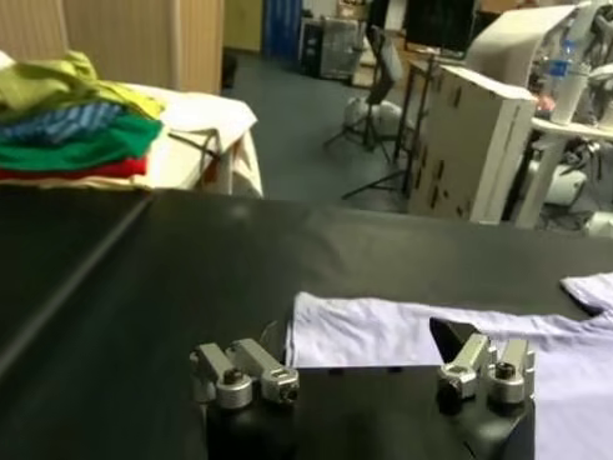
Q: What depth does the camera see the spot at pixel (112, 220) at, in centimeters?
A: 51.5
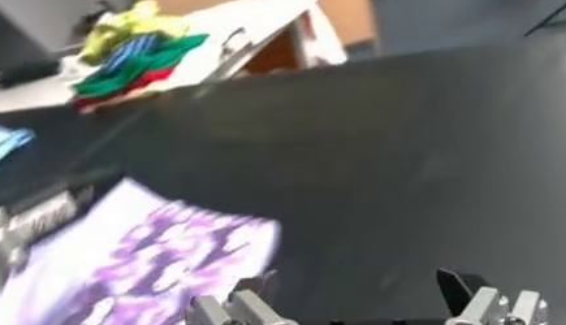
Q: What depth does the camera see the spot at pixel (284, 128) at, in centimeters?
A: 55.2
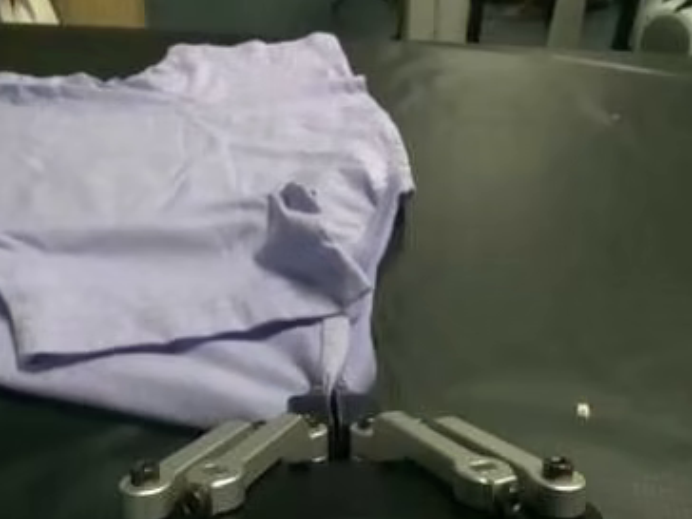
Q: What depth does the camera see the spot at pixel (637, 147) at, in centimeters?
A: 42.0
